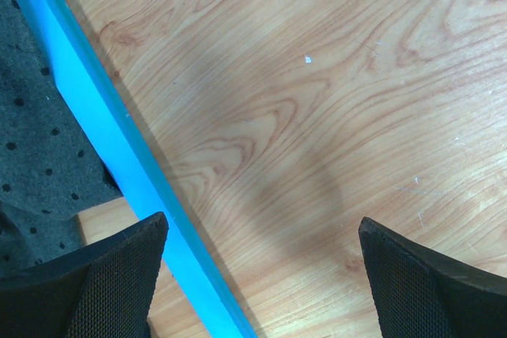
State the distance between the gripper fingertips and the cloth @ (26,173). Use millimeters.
136 mm
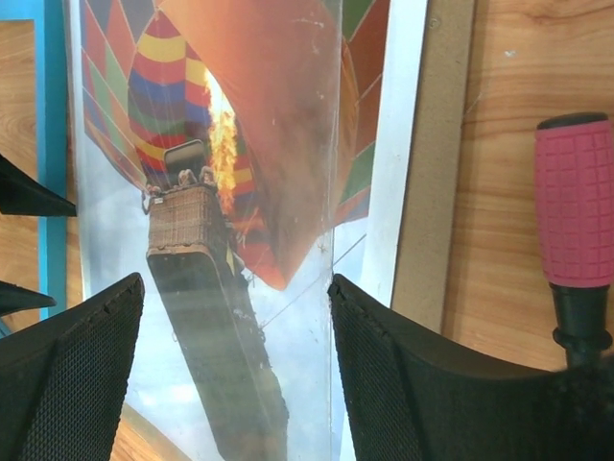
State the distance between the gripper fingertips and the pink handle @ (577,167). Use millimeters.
113 mm
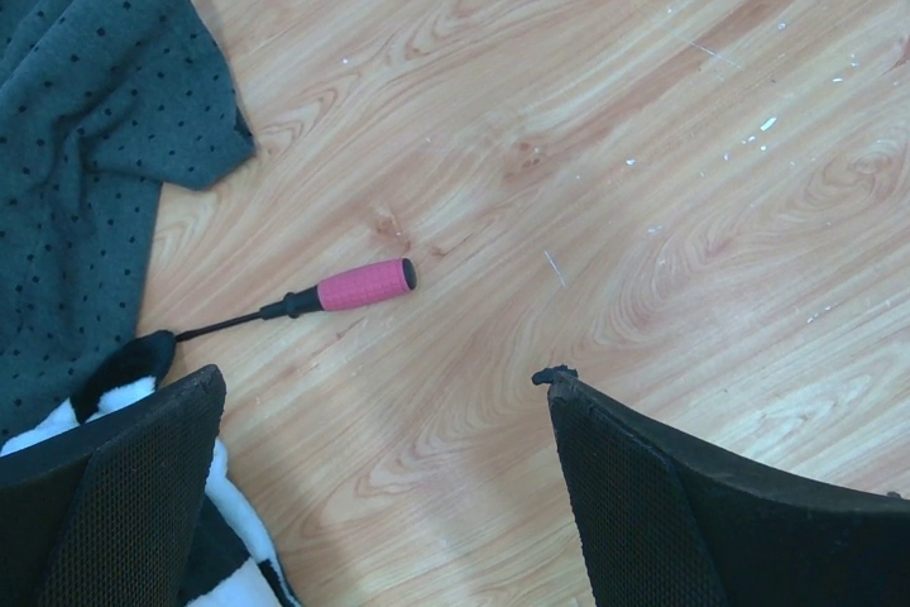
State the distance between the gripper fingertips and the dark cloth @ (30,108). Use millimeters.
300 mm
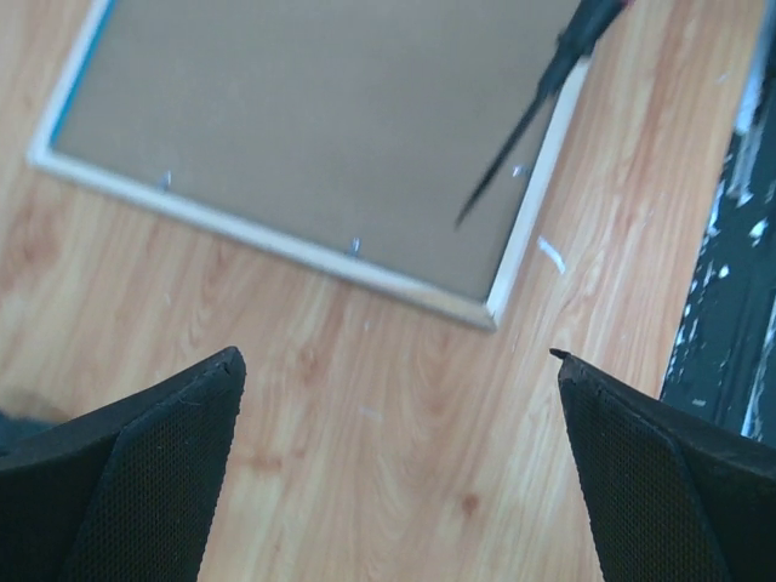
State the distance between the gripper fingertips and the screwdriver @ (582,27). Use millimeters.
148 mm
